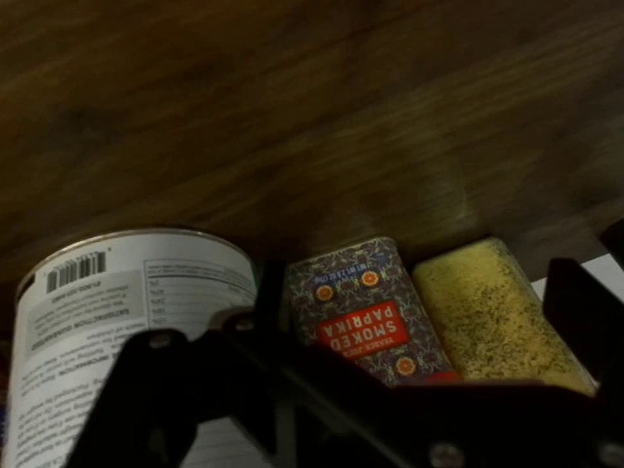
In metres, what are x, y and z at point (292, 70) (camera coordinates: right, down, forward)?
(-0.006, -0.052, 0.152)

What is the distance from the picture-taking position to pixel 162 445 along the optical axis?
86mm

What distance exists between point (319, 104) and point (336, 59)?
1.7 centimetres

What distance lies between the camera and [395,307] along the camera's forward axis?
21.3cm

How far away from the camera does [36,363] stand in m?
0.163

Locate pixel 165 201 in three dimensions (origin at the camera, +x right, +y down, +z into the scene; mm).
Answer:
(-55, -12, 182)

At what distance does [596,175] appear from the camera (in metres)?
0.248

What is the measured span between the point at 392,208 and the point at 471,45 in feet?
0.269

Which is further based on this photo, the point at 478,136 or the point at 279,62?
the point at 478,136

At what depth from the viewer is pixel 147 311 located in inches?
6.58

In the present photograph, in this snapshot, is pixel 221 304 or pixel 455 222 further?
pixel 455 222

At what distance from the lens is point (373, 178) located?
0.202 m

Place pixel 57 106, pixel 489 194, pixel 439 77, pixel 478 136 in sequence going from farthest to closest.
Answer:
pixel 489 194, pixel 478 136, pixel 439 77, pixel 57 106

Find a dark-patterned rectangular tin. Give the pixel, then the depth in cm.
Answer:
[365, 312], 21.3 cm

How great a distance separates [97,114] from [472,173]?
157 mm

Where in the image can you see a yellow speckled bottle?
[491, 319]

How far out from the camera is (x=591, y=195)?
26.3 centimetres

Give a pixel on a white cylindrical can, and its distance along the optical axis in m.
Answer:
[127, 319], 0.164 m

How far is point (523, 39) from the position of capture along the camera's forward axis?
166 mm

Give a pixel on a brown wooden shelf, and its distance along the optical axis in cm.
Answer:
(303, 130), 17.2 cm

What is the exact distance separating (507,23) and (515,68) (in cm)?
2.1
